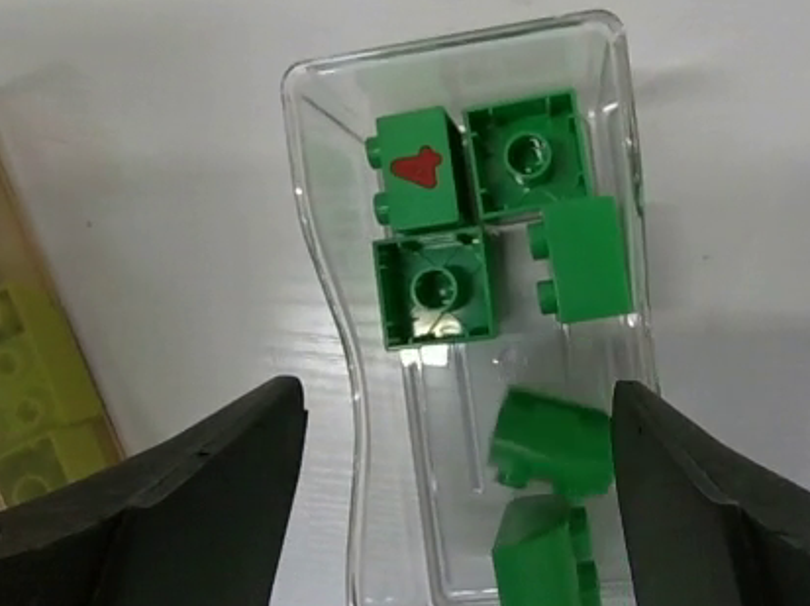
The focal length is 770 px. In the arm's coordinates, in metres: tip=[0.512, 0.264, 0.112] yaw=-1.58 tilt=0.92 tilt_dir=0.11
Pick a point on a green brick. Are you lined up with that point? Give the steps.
Green brick: pixel (526, 144)
Going straight down, the gripper lands at: (511, 374)
Offset right in the picture ~ 0.006 m
Offset up in the picture ~ 0.065 m
Picture right, in the arm's axes = (cos(yaw), sin(yaw)) = (cos(-1.58), sin(-1.58)) = (-0.009, -1.000)
Picture up, in the arm's axes = (-sin(yaw), cos(yaw)) = (1.000, -0.009)
Move = offset right * picture right + offset up * picture up = 0.006 * (-0.009, -1.000) + 0.065 * (1.000, -0.009) = (0.065, -0.007) m
Target = tip + move = (0.512, 0.264) + (0.065, -0.007) = (0.577, 0.257) m
Distance to move = sqrt(0.065**2 + (-0.007)**2) = 0.065 m
Lined up (within 0.02 m)? 0.065 >= 0.02, so no
